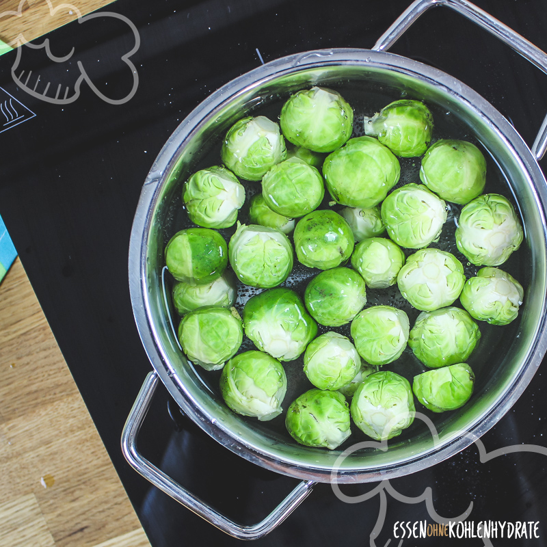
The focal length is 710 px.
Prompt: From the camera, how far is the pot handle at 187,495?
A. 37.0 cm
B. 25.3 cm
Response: A.

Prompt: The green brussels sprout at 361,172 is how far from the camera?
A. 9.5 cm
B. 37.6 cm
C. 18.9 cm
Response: B.

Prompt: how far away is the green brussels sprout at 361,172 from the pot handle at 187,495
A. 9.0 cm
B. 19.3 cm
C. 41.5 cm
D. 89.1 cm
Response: B.

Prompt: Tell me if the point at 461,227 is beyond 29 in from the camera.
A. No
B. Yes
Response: A.

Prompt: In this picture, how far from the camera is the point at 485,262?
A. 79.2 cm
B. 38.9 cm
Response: B.

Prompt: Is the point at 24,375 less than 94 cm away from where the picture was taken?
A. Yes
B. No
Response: A.

